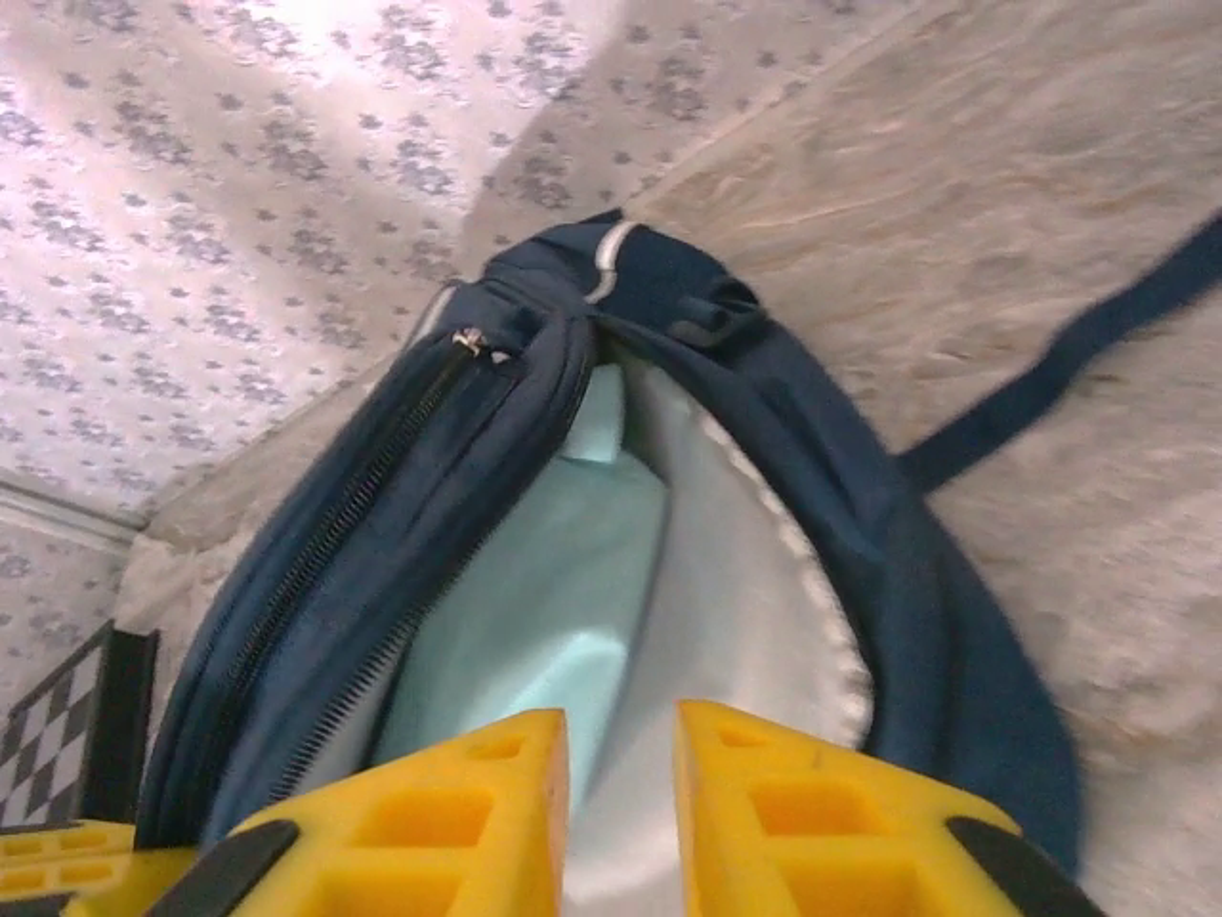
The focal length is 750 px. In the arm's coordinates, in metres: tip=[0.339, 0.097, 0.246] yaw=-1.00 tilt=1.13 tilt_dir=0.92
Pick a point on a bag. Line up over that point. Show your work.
Bag: pixel (875, 644)
Going straight down, the gripper lands at: (1026, 856)
Offset right in the picture: about -0.017 m
Offset up in the picture: about 0.061 m
Picture right, in the arm's axes = (cos(yaw), sin(yaw)) = (cos(-1.00), sin(-1.00)) = (0.540, -0.841)
Picture up, in the arm's axes = (-sin(yaw), cos(yaw)) = (0.841, 0.540)
Move = offset right * picture right + offset up * picture up = -0.017 * (0.540, -0.841) + 0.061 * (0.841, 0.540) = (0.042, 0.047) m
Target = tip + move = (0.339, 0.097) + (0.042, 0.047) = (0.381, 0.144) m
Length of the move = sqrt(0.042^2 + 0.047^2) = 0.063 m
Already lined up (within 0.02 m)? 0.063 >= 0.02, so no
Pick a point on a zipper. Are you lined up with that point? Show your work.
Zipper: pixel (346, 514)
Going straight down, the gripper lands at: (1026, 856)
Offset right in the picture: about -0.099 m
Offset up in the picture: about 0.073 m
Picture right, in the arm's axes = (cos(yaw), sin(yaw)) = (cos(-1.00), sin(-1.00)) = (0.540, -0.841)
Picture up, in the arm's axes = (-sin(yaw), cos(yaw)) = (0.841, 0.540)
Move = offset right * picture right + offset up * picture up = -0.099 * (0.540, -0.841) + 0.073 * (0.841, 0.540) = (0.008, 0.123) m
Target = tip + move = (0.339, 0.097) + (0.008, 0.123) = (0.347, 0.220) m
Length of the move = sqrt(0.008^2 + 0.123^2) = 0.123 m
Lined up (within 0.02 m)? 0.123 >= 0.02, so no
